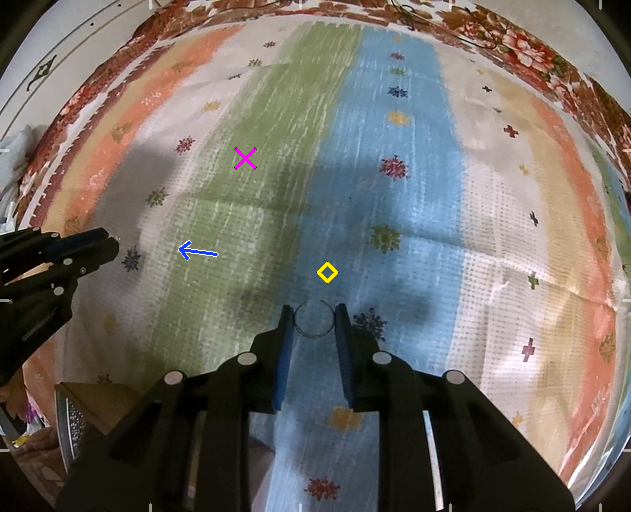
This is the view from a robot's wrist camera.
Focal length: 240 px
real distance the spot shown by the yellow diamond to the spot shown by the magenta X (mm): 115
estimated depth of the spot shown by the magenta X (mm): 181
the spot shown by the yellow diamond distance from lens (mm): 151
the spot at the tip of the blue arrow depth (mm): 160
